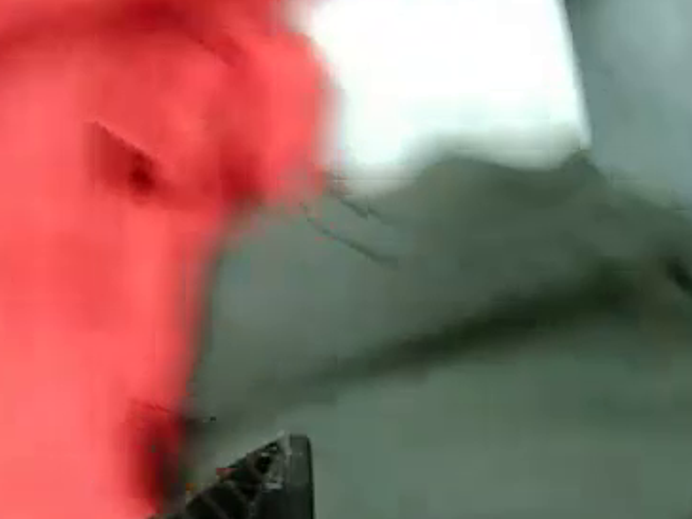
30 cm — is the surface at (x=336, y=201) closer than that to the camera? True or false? True.
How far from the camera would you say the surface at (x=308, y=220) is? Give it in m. 0.210 m.
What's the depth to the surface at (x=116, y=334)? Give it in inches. 8.3 in.
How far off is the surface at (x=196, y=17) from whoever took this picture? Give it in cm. 20.6 cm.
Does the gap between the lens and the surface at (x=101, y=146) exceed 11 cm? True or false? True.
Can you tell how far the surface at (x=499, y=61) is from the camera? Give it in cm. 21.0 cm.
